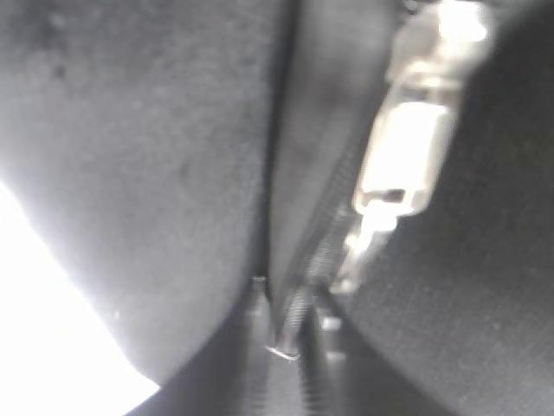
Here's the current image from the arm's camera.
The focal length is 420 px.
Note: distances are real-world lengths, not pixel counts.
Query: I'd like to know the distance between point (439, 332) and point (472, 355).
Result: 1.3 centimeters
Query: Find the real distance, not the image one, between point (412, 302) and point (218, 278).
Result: 6.3 centimeters
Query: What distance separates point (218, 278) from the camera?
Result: 14.3 centimeters
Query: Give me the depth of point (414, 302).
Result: 13.2 centimeters
